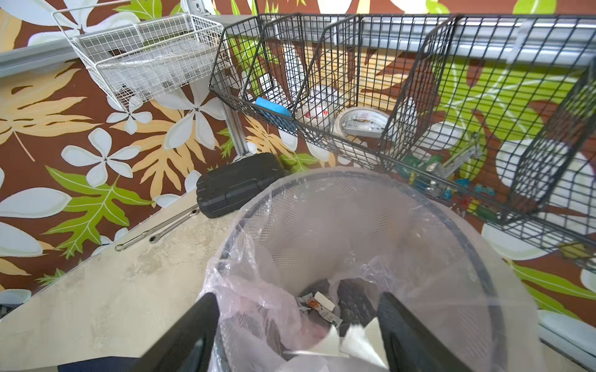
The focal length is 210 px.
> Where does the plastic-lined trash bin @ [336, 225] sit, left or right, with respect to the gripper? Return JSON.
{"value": "right"}
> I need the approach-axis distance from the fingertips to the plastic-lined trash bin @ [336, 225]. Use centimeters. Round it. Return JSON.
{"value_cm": 19}
